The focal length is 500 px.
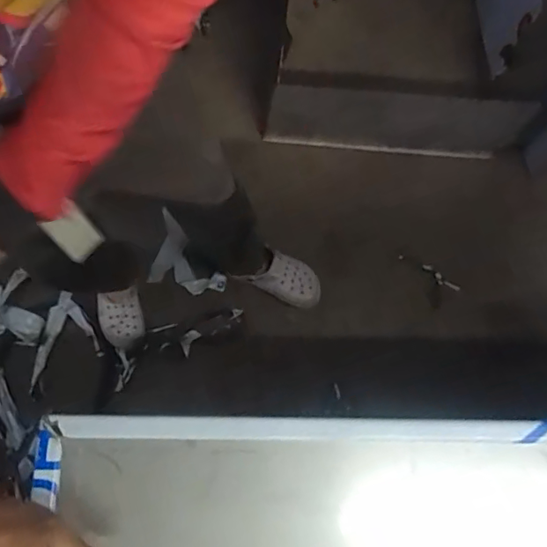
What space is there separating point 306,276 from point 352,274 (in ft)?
0.747

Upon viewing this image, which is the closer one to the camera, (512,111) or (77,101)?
(77,101)

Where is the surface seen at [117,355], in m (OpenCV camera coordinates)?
(-0.384, 0.194, 1.201)

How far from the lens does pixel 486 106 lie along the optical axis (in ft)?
4.141

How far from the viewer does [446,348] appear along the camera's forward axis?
4.573 feet

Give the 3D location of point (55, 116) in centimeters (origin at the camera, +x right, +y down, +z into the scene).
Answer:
(-15.6, -11.2, 33.3)

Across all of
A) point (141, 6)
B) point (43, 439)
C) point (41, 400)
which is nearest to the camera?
point (141, 6)

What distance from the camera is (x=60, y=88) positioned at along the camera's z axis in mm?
330

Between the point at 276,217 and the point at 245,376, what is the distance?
17.40 inches

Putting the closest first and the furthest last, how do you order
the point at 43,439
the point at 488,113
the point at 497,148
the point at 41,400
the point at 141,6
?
the point at 141,6, the point at 43,439, the point at 41,400, the point at 488,113, the point at 497,148

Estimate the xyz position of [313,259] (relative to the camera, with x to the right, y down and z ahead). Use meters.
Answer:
(0.100, -0.046, 1.411)

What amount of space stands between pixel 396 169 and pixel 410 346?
1.722 ft

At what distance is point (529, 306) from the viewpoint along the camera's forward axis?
1453 mm

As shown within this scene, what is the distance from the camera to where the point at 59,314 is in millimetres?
1206

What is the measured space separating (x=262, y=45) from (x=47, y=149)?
0.932 m

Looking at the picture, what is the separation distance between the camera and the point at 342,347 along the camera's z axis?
4.351 ft

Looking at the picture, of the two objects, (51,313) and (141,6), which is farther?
(51,313)

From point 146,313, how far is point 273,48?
70.7cm

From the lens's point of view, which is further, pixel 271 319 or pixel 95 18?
pixel 271 319

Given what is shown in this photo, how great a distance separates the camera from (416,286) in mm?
1470

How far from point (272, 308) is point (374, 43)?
0.936 meters

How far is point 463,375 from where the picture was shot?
135.7cm

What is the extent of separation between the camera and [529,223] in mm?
1496
